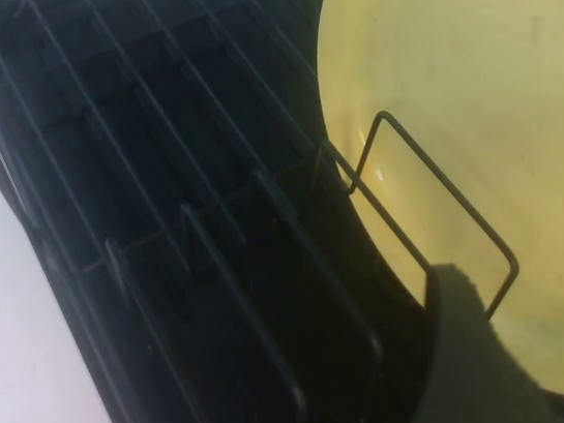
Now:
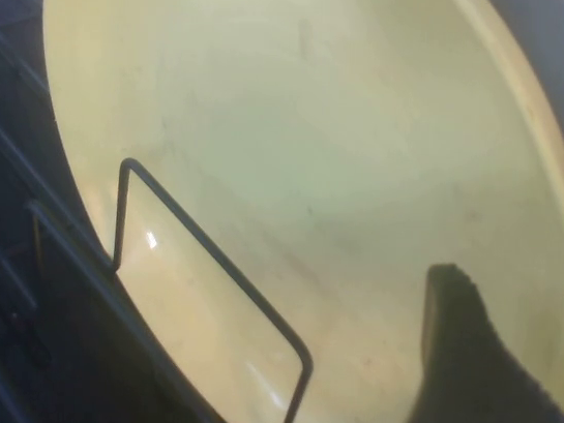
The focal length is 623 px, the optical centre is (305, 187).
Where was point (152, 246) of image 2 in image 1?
[379, 180]
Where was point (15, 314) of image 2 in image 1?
[276, 220]
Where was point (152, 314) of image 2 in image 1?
[375, 231]
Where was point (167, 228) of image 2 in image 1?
[392, 166]
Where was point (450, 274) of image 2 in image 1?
on the gripper
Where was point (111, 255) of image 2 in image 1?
[346, 184]
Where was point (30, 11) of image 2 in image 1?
out of view
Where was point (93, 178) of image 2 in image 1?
[340, 124]
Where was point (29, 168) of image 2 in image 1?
[284, 112]
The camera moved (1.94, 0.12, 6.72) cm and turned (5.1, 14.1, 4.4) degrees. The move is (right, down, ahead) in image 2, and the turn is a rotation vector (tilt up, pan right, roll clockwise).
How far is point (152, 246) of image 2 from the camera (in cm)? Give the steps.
Match in image 1: (379, 180)
Lens distortion: small
Corrected for the turn = (379, 180) rotated by (-5.1, -14.1, -4.4) degrees = (226, 236)
Shift in x = 226 - 152 = 74 px
Pixels from centre = 226 - 305 = -79 px
Depth = (focal length * move right - pixels from centre * move ahead) / shift = (623 * 1.94 - (-79) * 6.72) / 74 = (1208.62 - (-530.88)) / 74 = 1739.5 / 74 = 23.5 cm
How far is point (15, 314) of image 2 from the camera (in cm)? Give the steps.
Match in image 1: (276, 220)
Lens distortion: small
Corrected for the turn = (276, 220) rotated by (-5.1, -14.1, -4.4) degrees = (121, 287)
Shift in x = 121 - 15 = 106 px
Pixels from centre = 121 - 305 = -184 px
Depth = (focal length * move right - pixels from centre * move ahead) / shift = (623 * 1.94 - (-184) * 6.72) / 106 = (1208.62 - (-1236.48)) / 106 = 2445.1 / 106 = 23.1 cm
